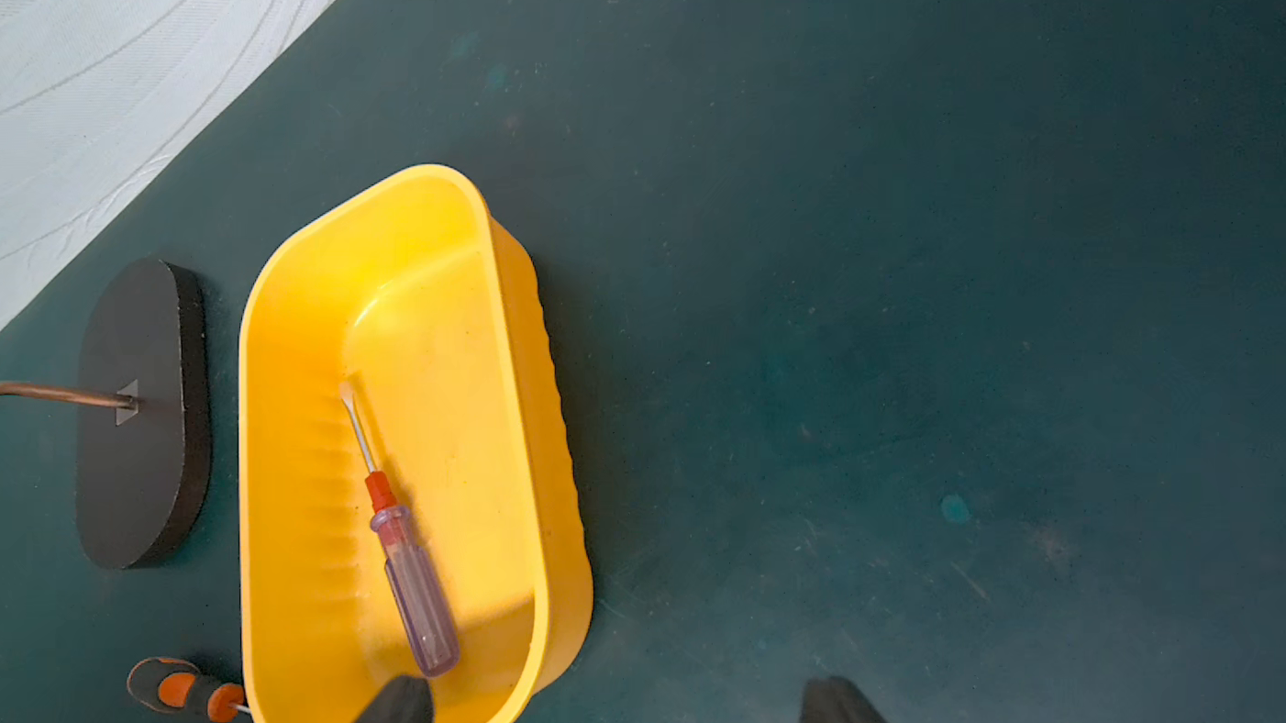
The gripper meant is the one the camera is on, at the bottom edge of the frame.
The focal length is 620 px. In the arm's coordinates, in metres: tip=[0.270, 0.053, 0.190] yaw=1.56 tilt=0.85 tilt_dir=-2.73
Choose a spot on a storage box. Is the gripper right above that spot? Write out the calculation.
Storage box: at (286, 513)
Going straight down, the gripper lands at: (779, 627)
Offset right in the picture ≈ -0.244 m
Offset up in the picture ≈ 0.045 m
Picture right, in the arm's axes = (cos(yaw), sin(yaw)) = (cos(1.56), sin(1.56)) = (0.011, 1.000)
Picture up, in the arm's axes = (-sin(yaw), cos(yaw)) = (-1.000, 0.011)
Move = offset right × picture right + offset up × picture up = -0.244 × (0.011, 1.000) + 0.045 × (-1.000, 0.011) = (-0.048, -0.244) m
Target = tip + move = (0.270, 0.053) + (-0.048, -0.244) = (0.222, -0.191) m
Length of the move = √((-0.048)² + (-0.244)²) = 0.249 m
Lined up (within 0.02 m)? 0.249 ≥ 0.02, so no
